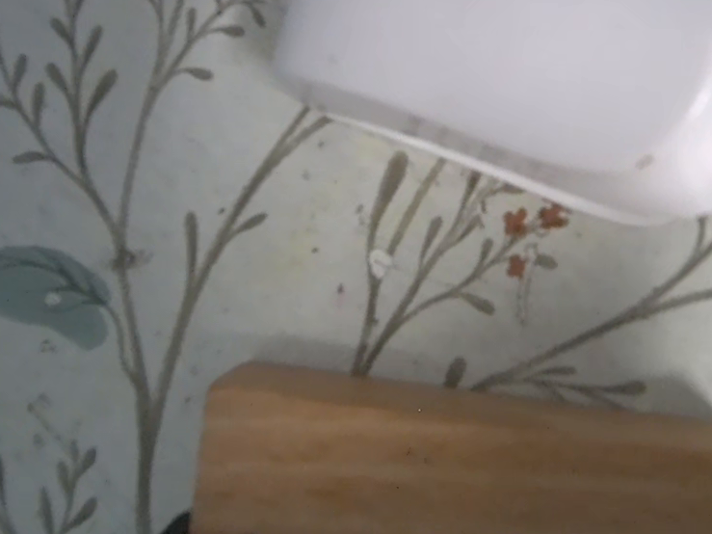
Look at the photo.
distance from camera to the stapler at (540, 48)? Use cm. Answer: Approximately 5.6 cm.
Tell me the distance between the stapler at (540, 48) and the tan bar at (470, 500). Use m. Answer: About 0.057 m, straight-line.
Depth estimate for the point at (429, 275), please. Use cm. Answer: 10.2 cm, roughly.
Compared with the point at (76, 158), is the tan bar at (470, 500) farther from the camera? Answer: No
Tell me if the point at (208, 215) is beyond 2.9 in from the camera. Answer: Yes
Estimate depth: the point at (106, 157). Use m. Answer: Close to 0.111 m.
